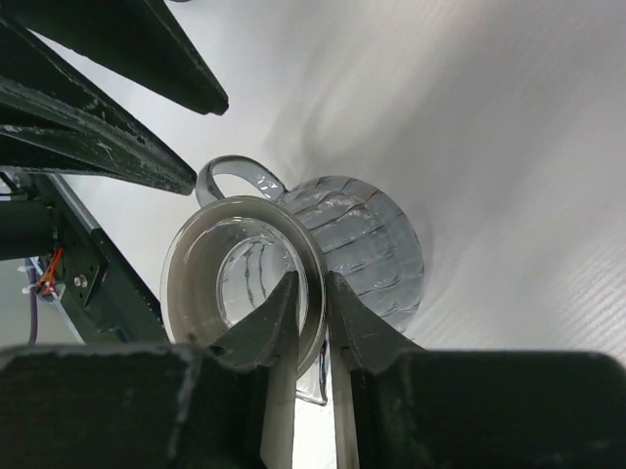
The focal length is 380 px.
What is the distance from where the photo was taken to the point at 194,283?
0.168 m

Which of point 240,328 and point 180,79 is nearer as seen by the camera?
point 240,328

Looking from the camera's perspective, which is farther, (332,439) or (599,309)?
(332,439)

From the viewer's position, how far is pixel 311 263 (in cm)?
14.7

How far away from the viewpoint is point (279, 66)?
0.262m

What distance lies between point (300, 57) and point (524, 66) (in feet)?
0.445

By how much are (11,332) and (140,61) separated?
590mm

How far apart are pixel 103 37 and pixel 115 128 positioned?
0.042m

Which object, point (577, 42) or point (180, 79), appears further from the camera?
point (577, 42)

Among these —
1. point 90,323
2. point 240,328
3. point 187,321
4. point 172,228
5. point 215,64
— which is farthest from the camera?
point 90,323

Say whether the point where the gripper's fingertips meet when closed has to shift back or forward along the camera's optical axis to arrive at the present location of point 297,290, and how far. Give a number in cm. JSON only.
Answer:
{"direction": "back", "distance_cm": 2.2}

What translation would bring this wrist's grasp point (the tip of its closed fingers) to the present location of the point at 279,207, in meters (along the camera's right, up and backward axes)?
(-0.014, 0.029, -0.005)

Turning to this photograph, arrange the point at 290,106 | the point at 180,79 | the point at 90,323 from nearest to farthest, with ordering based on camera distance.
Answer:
the point at 180,79 < the point at 290,106 < the point at 90,323

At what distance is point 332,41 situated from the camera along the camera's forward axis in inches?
9.41

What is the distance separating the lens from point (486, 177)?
0.199 meters

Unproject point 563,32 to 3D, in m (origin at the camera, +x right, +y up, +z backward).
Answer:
(0.115, 0.095, -0.176)

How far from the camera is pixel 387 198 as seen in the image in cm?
22.5

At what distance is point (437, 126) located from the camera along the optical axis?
8.24 inches

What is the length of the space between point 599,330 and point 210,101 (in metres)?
0.200

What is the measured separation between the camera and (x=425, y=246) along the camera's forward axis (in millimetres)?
218

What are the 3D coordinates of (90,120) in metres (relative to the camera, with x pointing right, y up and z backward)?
(-0.060, 0.031, -0.099)

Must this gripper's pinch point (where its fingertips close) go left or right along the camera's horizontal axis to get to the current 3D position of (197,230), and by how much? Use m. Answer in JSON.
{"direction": "left", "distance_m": 0.050}

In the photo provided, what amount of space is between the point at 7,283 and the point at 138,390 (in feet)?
2.132

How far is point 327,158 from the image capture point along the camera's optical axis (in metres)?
0.248

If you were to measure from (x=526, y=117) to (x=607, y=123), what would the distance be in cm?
3.3

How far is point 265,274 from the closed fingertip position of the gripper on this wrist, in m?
0.042

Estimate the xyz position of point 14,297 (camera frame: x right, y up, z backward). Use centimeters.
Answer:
(-41.9, -8.4, -52.2)
